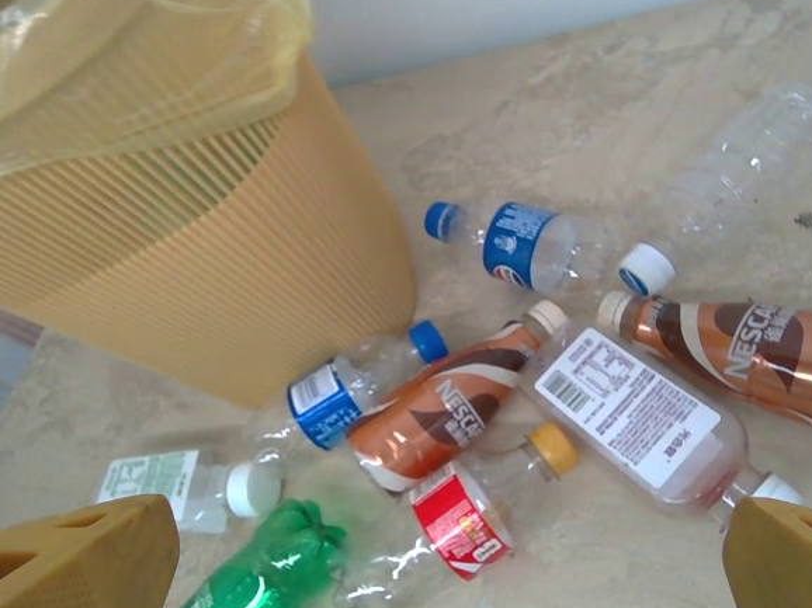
tool tip to the brown bottle at column 436, row 417 along axis (m): 0.21
nearest to gripper (the white-label bottle at column 632, row 417 | the green bottle at column 252, row 601): white-label bottle
gripper advance to level with the red-label bottle at column 450, row 531 (m): 0.15
the blue-label bottle at column 530, row 250 lateral offset from jaws (m; use signs: + is left): -0.05
which closer to hand, the crushed bottle at column 746, row 152 or the blue-capped bottle at column 344, row 391: blue-capped bottle
required vertical gripper shift to the red-label bottle at column 450, row 531, wrist frame (m; positive means down): 0.16
camera range to the small white bottle at column 176, row 485 (m): 0.41
forward gap from the gripper tips along the tool axis to the blue-label bottle at column 530, row 250 (m): 0.29
